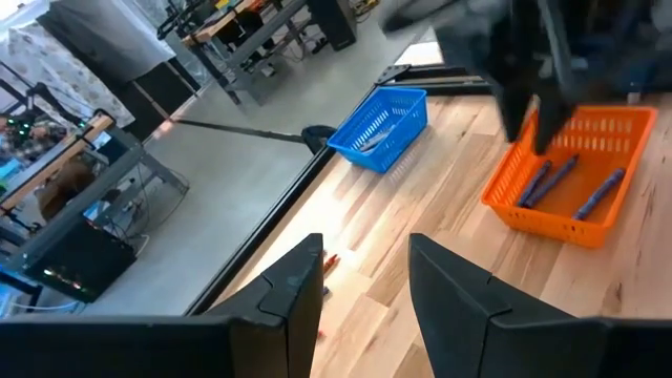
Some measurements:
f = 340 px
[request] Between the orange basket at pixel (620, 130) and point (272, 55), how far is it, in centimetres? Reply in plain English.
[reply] In the real scene, point (272, 55) and the orange basket at pixel (620, 130) are separated by 390.6 cm, point to point.
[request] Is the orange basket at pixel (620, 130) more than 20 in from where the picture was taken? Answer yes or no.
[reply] No
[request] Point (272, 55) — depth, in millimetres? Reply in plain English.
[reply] In camera coordinates, point (272, 55) has a depth of 3819 mm.
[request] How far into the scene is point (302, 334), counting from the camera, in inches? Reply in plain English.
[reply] From the lens, point (302, 334) is about 2.8 in away.
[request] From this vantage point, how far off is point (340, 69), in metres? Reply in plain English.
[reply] Point (340, 69) sits 3.165 m from the camera.
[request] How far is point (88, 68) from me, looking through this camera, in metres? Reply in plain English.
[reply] Seen from the camera, point (88, 68) lies at a depth of 3.840 m.
